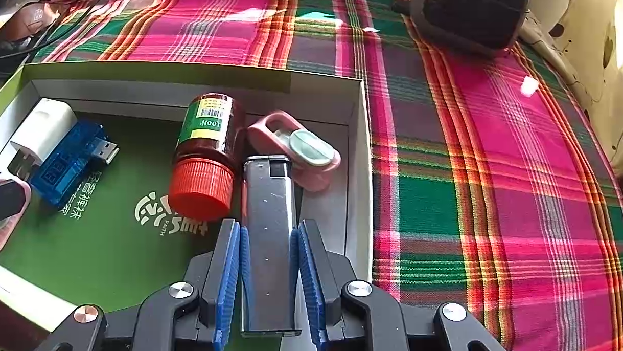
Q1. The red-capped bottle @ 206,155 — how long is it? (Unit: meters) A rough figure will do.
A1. ~0.06 m

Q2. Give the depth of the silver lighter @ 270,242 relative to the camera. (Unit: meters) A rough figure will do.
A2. ~0.12 m

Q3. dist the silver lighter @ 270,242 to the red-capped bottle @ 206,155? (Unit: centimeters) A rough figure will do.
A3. ~5 cm

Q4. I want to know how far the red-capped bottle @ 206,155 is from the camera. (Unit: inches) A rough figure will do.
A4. ~5 in

